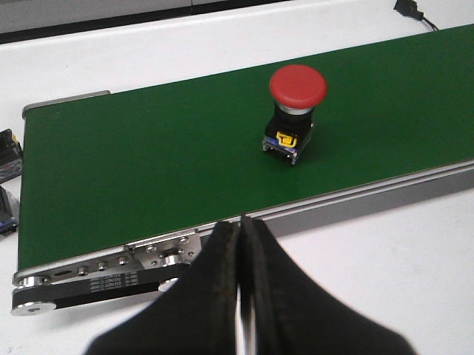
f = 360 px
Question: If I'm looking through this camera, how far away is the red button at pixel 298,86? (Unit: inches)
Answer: approx. 9.0in

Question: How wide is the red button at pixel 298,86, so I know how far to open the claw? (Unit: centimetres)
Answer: approx. 3.5cm

